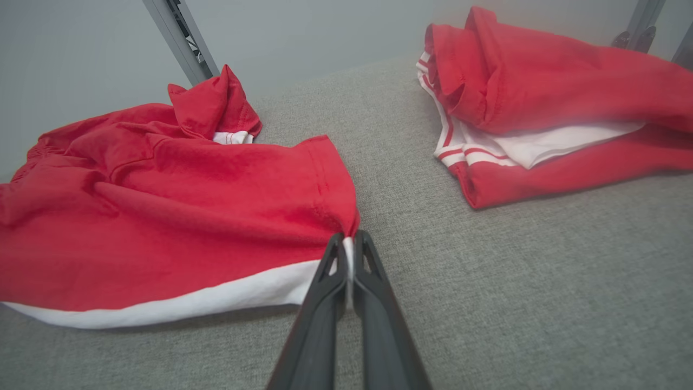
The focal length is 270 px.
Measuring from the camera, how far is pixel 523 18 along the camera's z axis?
0.581 metres

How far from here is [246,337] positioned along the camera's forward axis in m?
0.127

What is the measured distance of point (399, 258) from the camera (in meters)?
0.140

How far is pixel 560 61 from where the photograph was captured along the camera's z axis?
0.685 ft

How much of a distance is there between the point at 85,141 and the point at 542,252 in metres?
0.335

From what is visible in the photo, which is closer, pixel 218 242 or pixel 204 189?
pixel 218 242

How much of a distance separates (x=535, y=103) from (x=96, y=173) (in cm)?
30.9

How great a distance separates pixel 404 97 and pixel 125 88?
0.680 metres

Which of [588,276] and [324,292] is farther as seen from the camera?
[588,276]

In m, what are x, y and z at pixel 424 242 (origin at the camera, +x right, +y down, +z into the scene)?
(0.042, 0.014, 0.143)

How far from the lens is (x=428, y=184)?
168 millimetres

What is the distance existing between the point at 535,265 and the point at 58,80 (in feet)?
2.994

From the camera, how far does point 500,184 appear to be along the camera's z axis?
145mm

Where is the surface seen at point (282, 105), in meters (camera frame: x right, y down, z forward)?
(-0.071, -0.123, 0.298)

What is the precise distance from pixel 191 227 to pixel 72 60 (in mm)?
714

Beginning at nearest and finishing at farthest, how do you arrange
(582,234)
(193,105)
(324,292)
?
(324,292)
(582,234)
(193,105)

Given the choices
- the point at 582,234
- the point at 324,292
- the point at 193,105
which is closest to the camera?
the point at 324,292

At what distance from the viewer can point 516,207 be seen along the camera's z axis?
0.484 ft

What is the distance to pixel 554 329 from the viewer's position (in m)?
0.109

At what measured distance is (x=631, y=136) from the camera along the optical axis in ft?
0.512

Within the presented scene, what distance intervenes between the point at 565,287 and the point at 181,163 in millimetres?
245

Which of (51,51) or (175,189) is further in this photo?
(51,51)

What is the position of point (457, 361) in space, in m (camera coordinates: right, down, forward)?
(0.046, 0.060, 0.108)
